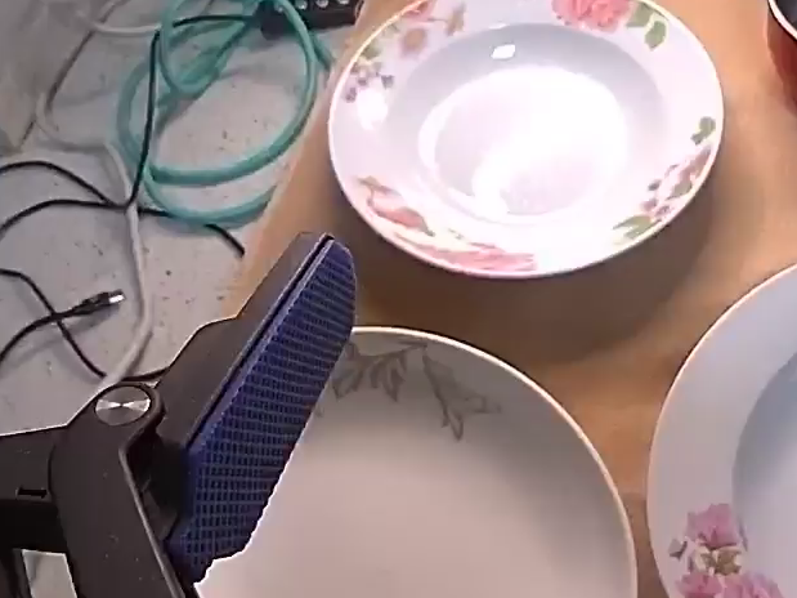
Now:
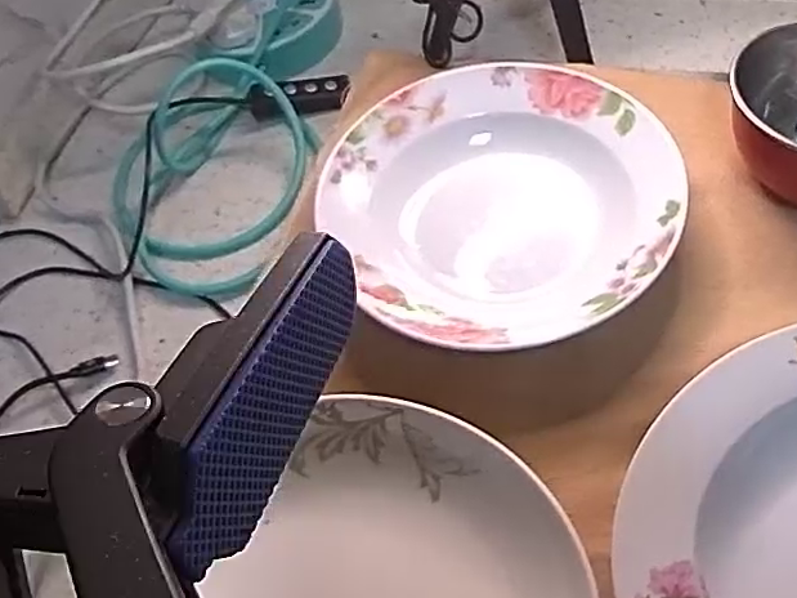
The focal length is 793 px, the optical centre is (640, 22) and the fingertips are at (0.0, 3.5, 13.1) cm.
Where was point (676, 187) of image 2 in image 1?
[710, 103]
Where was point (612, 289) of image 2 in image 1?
[644, 211]
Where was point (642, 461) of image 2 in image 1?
[678, 397]
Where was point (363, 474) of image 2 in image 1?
[382, 412]
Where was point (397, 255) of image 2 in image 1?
[415, 177]
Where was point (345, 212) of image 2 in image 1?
[360, 130]
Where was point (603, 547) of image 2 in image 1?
[637, 488]
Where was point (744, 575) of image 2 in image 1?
[783, 518]
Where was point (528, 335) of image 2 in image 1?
[556, 261]
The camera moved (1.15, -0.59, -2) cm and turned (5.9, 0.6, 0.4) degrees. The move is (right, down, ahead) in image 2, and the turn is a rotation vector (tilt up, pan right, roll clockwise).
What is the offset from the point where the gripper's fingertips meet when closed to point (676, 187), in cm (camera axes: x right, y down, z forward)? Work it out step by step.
Match in image 1: (710, 103)
Lens distortion: small
Without the rotation = (710, 103) rotated by (-5.9, -0.6, -0.4) degrees = (704, 186)
Parallax in x = 704 - 676 = 28 px
Pixels from centre = 704 - 640 = 64 px
Depth = (focal length × move right - pixels from centre × move ahead) / parallax = (793 × 1.15 - 64 × (-2)) / 28 = (911.95 - (-128)) / 28 = 1039.95 / 28 = 37.1 cm
Right of the camera ≈ 1.7 cm
Down from the camera ≈ 7.9 cm
Offset = (right, down, depth) - fingertips = (1.7, 7.9, 37.1) - (0.0, 3.5, 13.1) = (1.7, 4.4, 24.0) cm
Between the fingers? no
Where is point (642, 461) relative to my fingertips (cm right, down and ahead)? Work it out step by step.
Match in image 1: (678, 397)
Lens distortion: too large to triangulate
Depth by eye ≈ 26.2 cm
Right of the camera ≈ 0.1 cm
Down from the camera ≈ 16.3 cm
Offset = (right, down, depth) - fingertips = (0.1, 16.3, 26.2) - (0.0, 3.5, 13.1) = (0.1, 12.8, 13.1) cm
Between the fingers? no
